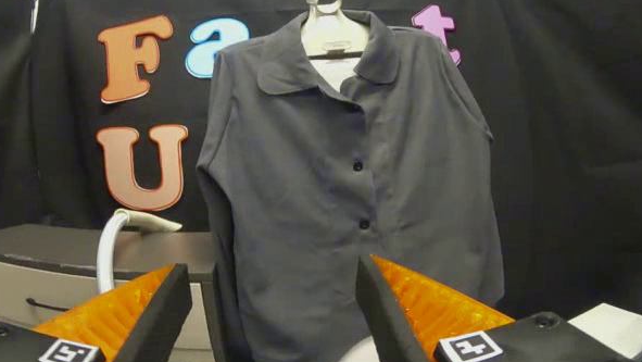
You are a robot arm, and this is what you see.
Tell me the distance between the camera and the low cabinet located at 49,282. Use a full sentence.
Looking through the camera, the low cabinet located at 49,282 is about 452 mm away.
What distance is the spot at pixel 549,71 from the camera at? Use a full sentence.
Looking through the camera, the spot at pixel 549,71 is about 1176 mm away.
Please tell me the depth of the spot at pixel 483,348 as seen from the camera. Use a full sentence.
The spot at pixel 483,348 sits 78 mm from the camera.
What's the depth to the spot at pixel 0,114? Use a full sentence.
Relative to the camera, the spot at pixel 0,114 sits at a depth of 812 mm.
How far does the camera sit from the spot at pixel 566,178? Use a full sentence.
Relative to the camera, the spot at pixel 566,178 sits at a depth of 1157 mm.
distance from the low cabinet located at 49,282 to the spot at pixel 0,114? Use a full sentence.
The low cabinet located at 49,282 and the spot at pixel 0,114 are 833 mm apart.
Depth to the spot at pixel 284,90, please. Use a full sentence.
The spot at pixel 284,90 has a depth from the camera of 526 mm.
